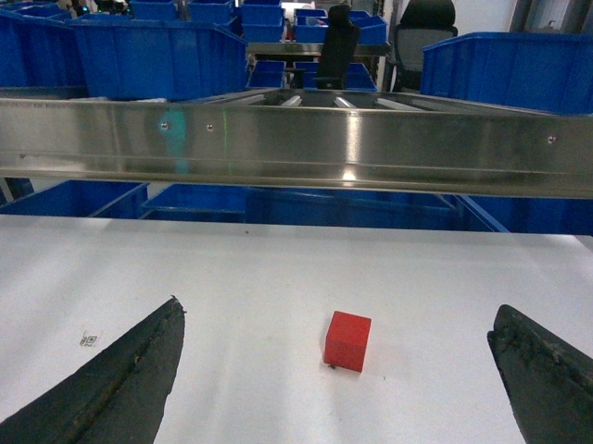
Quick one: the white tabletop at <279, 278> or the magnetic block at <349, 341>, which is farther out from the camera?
The white tabletop
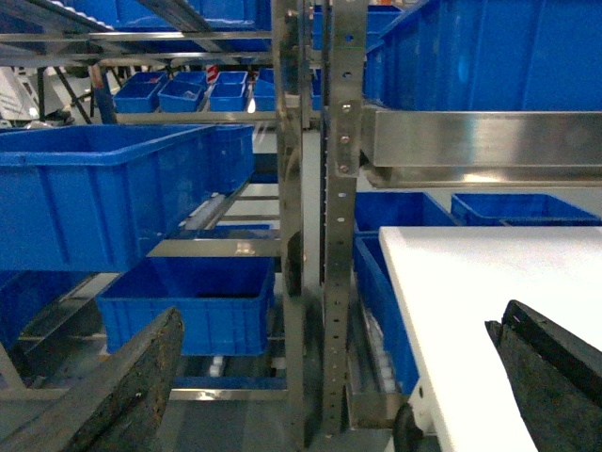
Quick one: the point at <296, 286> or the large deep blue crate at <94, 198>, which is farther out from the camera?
The point at <296, 286>
